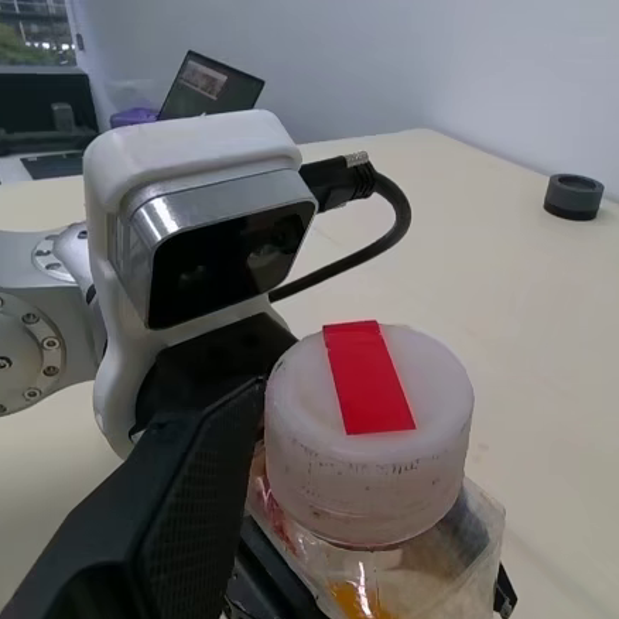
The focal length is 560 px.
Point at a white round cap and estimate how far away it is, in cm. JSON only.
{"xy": [363, 484], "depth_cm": 9.3}
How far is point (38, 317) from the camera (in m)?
0.194
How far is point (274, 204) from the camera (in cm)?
12.6
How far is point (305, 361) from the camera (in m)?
0.109
